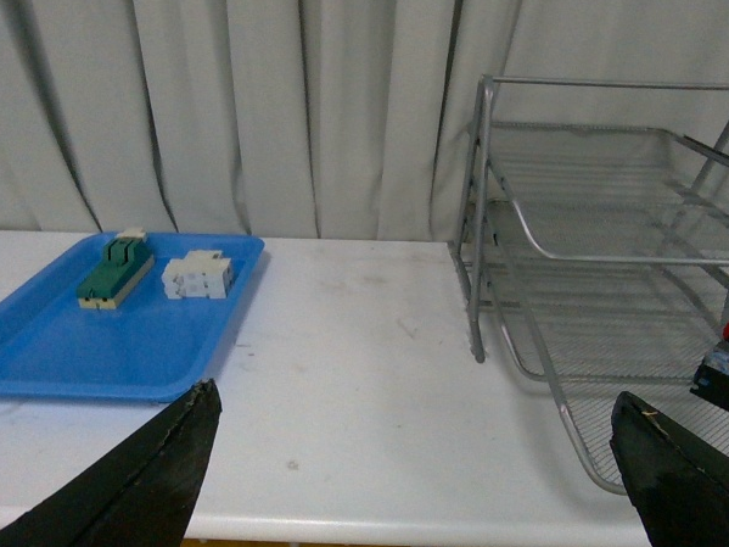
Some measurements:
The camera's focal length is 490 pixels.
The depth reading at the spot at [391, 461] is 399 millimeters.
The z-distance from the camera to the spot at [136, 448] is 76 millimeters.
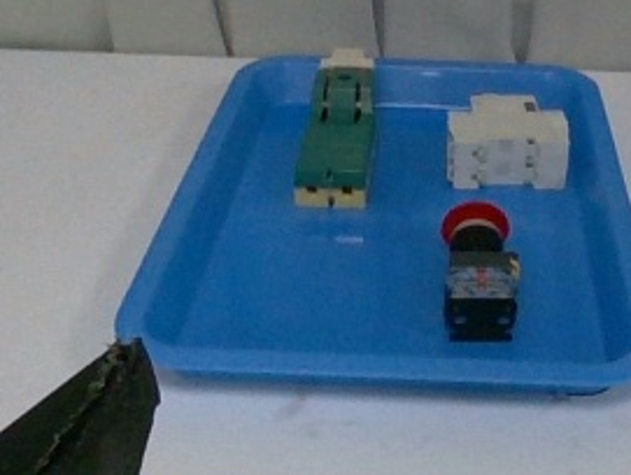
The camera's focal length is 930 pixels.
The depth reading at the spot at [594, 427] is 434 millimeters.
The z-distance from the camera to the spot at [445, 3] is 689 millimeters.
